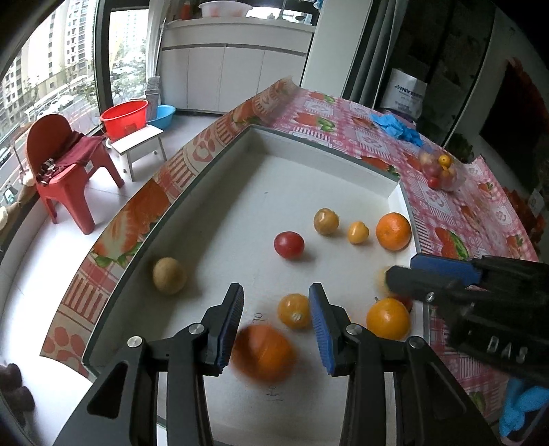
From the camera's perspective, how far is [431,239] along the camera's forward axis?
9.15 inches

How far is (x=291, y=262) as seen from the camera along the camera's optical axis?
0.556 ft

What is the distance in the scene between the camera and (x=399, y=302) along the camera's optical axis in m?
0.132

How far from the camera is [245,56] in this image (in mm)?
1044

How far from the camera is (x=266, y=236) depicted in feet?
0.595

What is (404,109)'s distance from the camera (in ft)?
3.434

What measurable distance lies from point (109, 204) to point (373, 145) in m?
1.154

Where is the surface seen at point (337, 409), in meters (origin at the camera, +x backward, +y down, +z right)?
(-0.103, 0.119, 0.041)

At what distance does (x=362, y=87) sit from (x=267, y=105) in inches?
41.88

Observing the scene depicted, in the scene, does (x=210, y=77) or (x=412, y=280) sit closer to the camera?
(x=412, y=280)

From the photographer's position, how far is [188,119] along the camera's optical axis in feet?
4.686

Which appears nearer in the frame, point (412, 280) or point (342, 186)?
point (412, 280)

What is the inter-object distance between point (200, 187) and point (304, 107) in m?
0.391

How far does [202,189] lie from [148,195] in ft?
0.161

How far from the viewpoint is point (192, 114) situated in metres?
1.487

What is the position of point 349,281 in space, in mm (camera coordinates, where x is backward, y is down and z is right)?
(-168, 40, 61)

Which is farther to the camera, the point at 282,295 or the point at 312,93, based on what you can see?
the point at 312,93

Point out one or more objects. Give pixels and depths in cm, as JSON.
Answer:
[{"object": "tan fruit", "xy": [169, 276], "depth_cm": 12.1}, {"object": "blurred orange", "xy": [264, 353], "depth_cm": 8.8}, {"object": "red tomato", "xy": [289, 245], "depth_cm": 15.7}, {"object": "white tray", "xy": [309, 164], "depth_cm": 26.1}]
